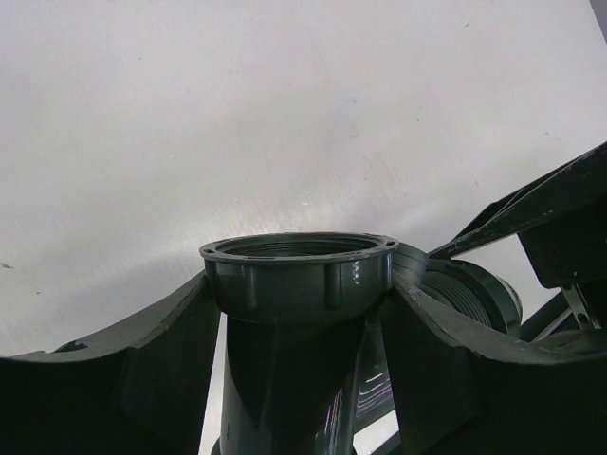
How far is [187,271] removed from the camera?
29.0 centimetres

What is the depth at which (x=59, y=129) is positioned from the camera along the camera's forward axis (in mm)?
268

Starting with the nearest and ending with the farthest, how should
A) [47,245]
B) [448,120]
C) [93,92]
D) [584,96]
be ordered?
[47,245] < [93,92] < [448,120] < [584,96]

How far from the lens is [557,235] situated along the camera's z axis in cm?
19.1

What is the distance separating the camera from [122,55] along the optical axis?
0.290 m

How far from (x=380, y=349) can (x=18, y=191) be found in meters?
0.260

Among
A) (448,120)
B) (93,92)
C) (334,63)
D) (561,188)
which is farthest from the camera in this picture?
(448,120)

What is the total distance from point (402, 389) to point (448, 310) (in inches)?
1.26

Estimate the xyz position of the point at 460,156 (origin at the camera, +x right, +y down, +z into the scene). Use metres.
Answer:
(0.175, -0.086, 0.412)

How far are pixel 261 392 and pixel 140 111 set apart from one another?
252 mm

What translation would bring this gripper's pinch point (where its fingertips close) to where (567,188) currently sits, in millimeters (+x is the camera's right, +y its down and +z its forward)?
(116, -37, 10)

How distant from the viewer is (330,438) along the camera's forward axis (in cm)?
12.3

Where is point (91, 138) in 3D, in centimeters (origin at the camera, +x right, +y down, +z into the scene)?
(-15.5, -7.1, 27.5)

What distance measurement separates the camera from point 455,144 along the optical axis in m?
0.411

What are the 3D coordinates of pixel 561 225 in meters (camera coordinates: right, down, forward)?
(0.131, -0.005, 0.186)

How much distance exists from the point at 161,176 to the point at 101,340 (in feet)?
0.756

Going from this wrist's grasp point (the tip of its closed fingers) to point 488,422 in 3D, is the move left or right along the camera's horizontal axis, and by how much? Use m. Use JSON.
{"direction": "right", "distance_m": 0.033}

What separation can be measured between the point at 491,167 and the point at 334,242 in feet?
1.156

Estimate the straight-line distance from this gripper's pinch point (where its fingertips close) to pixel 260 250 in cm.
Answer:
1.8

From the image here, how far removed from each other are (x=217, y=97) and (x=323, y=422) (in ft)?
0.896

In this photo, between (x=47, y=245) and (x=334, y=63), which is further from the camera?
(x=334, y=63)

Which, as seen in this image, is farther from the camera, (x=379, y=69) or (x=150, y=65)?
(x=379, y=69)

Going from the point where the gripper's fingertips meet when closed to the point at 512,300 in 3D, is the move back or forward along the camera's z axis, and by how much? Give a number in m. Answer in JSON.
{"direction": "forward", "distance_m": 0.028}

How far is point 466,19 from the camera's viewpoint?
443mm

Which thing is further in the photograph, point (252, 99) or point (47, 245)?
point (252, 99)

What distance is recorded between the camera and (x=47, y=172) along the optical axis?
26.3 cm

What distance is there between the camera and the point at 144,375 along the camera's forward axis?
77mm
